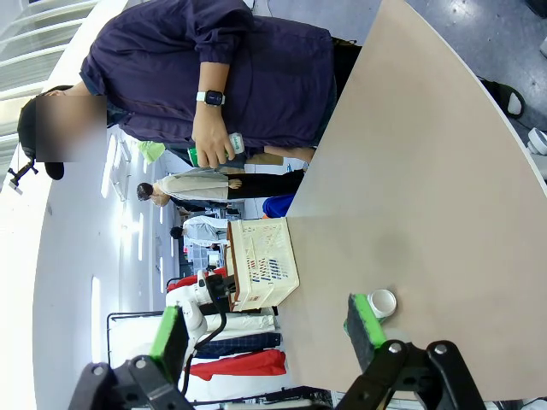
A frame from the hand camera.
Q1. Find the difference in distance from the camera, pixel x=76, y=378 versus pixel x=42, y=330. (in m) Round it. Digits only.
A1. 0.4

Q2. More than 0.3 metres between the camera and pixel x=308, y=131? Return a boolean.
A2. True

Q3. Depth ordering question: pixel x=457, y=48 in front of pixel x=532, y=241 relative to the camera? Return a boolean.
A3. False

Q4. depth of pixel x=48, y=292
(in m) Round it. Digits only.
A4. 2.1

Q5. Looking at this photo, what's the depth of pixel x=14, y=269? (in m) Round it. Digits only.
A5. 1.8

